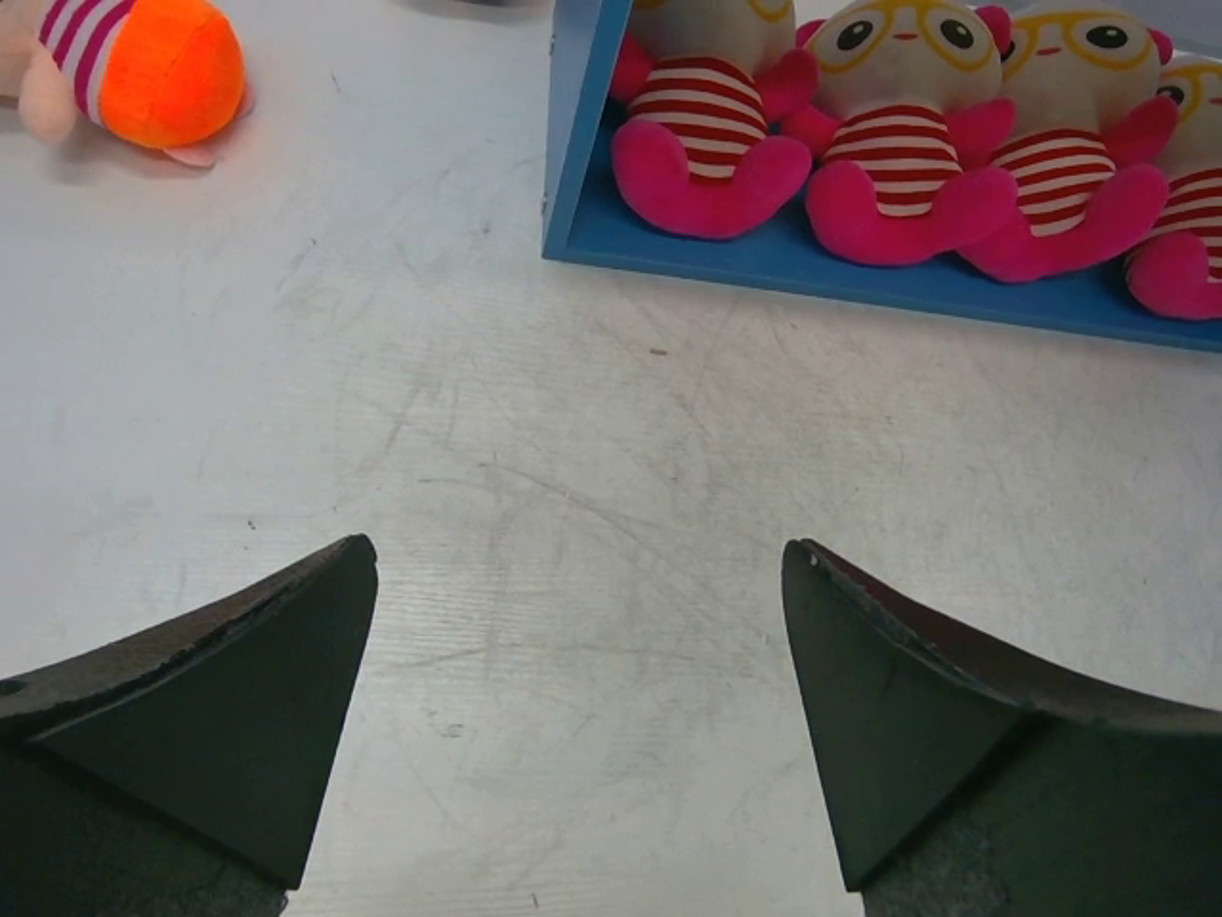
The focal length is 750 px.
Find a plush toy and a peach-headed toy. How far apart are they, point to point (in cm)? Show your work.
Plush toy: at (711, 71), depth ≈ 40.5 cm
Peach-headed toy: at (905, 123), depth ≈ 42.4 cm
Difference in the image plane ≈ 11.5 cm
Depth difference = 42.4 − 40.5 = 1.9 cm
Total distance = √(difference in the image plane² + depth difference²) = √(11.5² + 1.9²) = 11.7 cm
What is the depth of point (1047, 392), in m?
0.487
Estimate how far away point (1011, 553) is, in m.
0.440
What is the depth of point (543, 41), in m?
0.496
